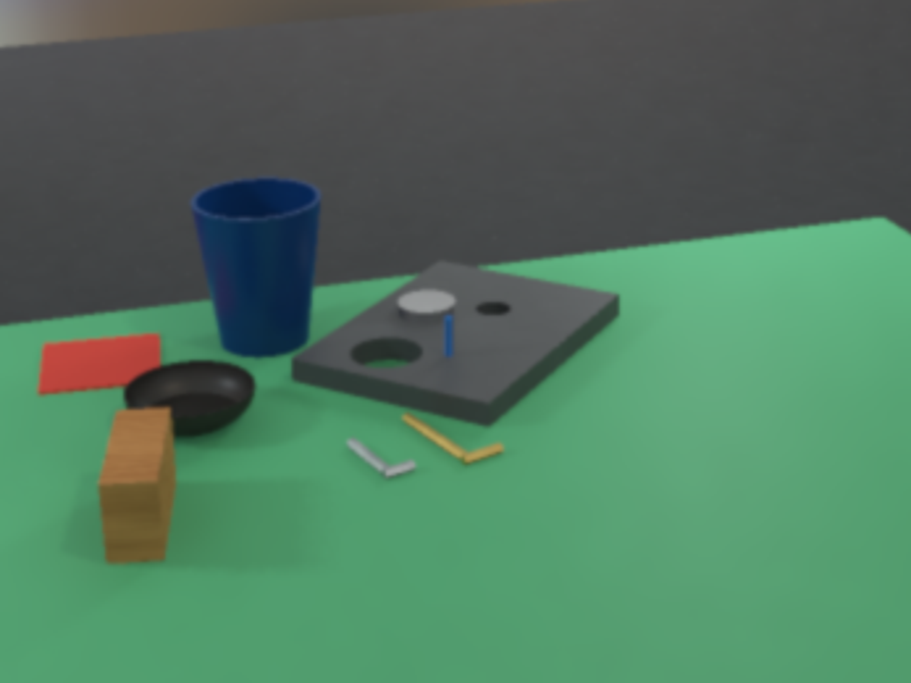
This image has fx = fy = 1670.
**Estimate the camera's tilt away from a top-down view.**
~66°

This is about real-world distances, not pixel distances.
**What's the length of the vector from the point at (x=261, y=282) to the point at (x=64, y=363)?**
~0.153 m

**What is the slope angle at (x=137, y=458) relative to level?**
~0°

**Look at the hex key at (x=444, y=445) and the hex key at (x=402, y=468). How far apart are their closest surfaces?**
~0.028 m

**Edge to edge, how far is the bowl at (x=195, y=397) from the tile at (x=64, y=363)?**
~0.030 m

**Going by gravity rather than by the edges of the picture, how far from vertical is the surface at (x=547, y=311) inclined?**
~90°

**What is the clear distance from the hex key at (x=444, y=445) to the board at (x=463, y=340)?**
~0.013 m

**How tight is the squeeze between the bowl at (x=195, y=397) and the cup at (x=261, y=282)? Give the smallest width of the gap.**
~0.057 m

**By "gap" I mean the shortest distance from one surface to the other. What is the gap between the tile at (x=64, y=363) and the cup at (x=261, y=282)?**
~0.043 m

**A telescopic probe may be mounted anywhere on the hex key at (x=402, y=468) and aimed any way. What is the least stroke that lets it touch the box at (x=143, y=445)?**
~0.108 m

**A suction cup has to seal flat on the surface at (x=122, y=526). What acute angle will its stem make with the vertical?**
~90°

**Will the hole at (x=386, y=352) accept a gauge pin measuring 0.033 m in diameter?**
Yes

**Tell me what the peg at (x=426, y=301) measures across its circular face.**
~0.041 m

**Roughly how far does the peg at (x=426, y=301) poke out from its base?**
~0.009 m

